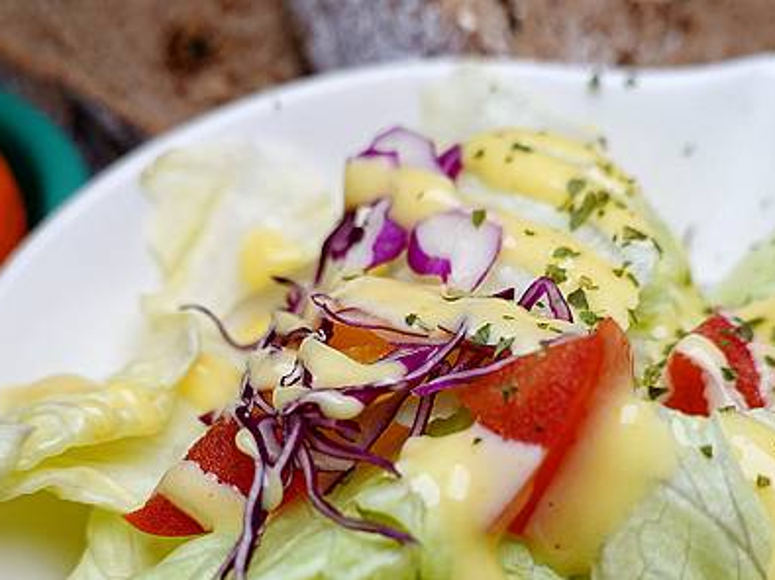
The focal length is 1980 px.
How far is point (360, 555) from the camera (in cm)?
24.4
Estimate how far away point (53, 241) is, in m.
0.341
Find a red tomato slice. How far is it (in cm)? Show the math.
Location: (550, 400)
Edges: (501, 518), (615, 324)
Size in pixels = √((615 - 501)² + (518 - 324)²) = 225 px
Actual size ≈ 2.9 cm
Distance from the camera = focal length · actual size / size in pixels = 1980 · 2.9 / 225 = 25.5 cm
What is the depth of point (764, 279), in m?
0.328
